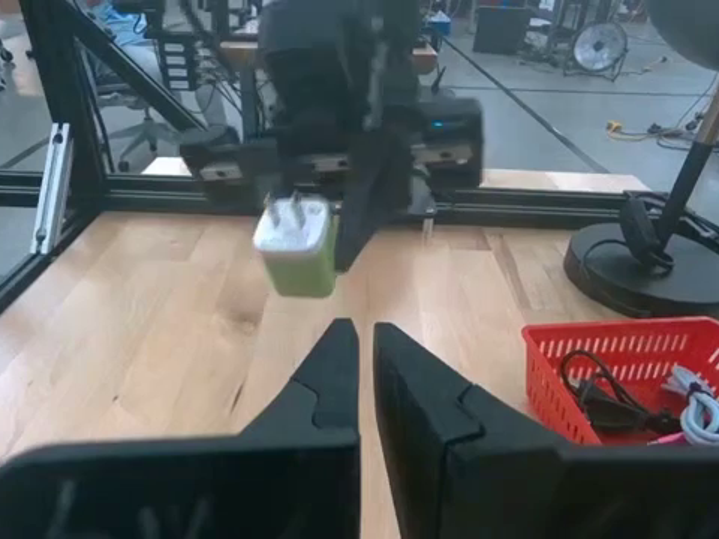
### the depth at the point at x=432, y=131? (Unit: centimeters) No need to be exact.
Around 28 cm

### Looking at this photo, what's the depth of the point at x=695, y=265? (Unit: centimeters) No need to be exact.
Around 49 cm

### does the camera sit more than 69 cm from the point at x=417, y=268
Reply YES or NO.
NO

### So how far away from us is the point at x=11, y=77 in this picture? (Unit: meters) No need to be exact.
Around 4.07 m

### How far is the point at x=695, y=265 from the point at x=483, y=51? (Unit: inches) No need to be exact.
Around 188 in

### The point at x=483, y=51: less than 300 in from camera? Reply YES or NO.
YES

